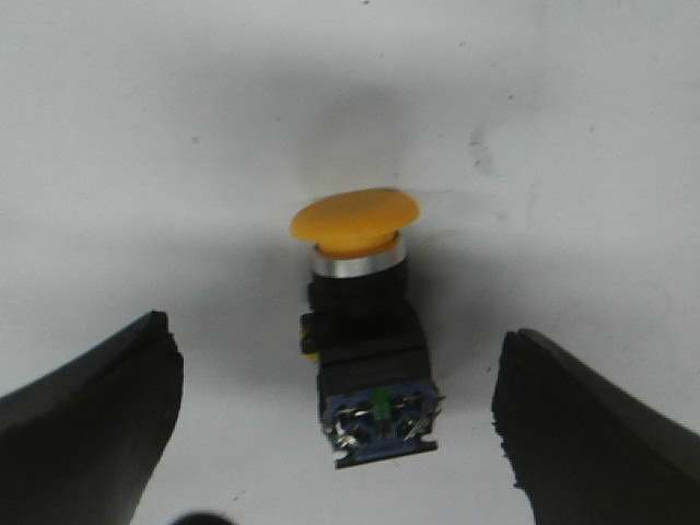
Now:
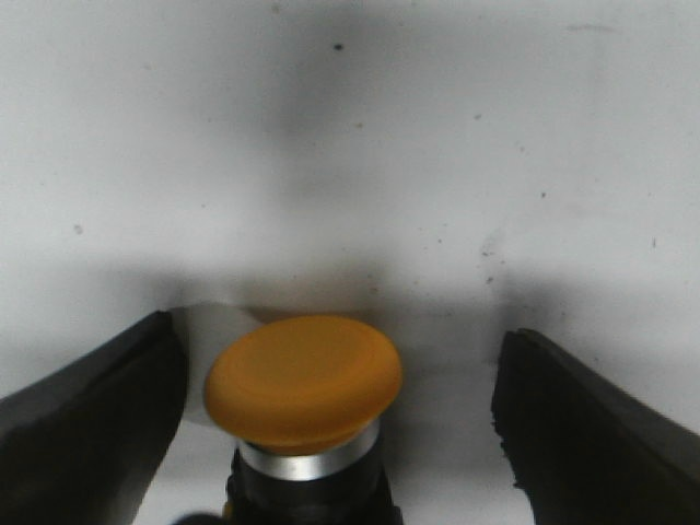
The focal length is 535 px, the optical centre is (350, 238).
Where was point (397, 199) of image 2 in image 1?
[408, 107]
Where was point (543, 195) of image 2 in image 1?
[510, 97]
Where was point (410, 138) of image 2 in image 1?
[414, 62]
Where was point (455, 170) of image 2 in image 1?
[447, 83]
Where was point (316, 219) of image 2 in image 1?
[353, 124]
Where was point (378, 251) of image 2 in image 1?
[398, 145]
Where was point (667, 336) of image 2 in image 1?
[612, 198]
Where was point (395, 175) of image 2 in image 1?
[405, 89]
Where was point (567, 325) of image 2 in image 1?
[537, 193]
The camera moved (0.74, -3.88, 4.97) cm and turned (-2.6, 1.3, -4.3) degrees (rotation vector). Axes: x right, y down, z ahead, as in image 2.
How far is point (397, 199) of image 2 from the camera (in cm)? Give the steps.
Match in image 1: (408, 107)
Lens distortion: small
Without the rotation = (408, 107) rotated by (2.6, -1.3, 4.3) degrees = (407, 86)
Disparity in y = 86 - 199 = -113 px
Pixels from centre = 86 - 238 = -152 px
Depth = (focal length * move down - pixels from centre * move ahead) / disparity = (535 * (-3.88) - (-152) * 4.97) / (-113) = (-2075.8 - (-755.44)) / (-113) = -1320.36 / (-113) = 11.7 cm
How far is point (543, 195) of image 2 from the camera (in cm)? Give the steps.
Match in image 1: (510, 97)
Lens distortion: small
Without the rotation = (510, 97) rotated by (2.6, -1.3, 4.3) degrees = (510, 84)
Disparity in y = 84 - 195 = -111 px
Pixels from centre = 84 - 238 = -154 px
Depth = (focal length * move down - pixels from centre * move ahead) / disparity = (535 * (-3.88) - (-154) * 4.97) / (-111) = (-2075.8 - (-765.38)) / (-111) = -1310.42 / (-111) = 11.8 cm
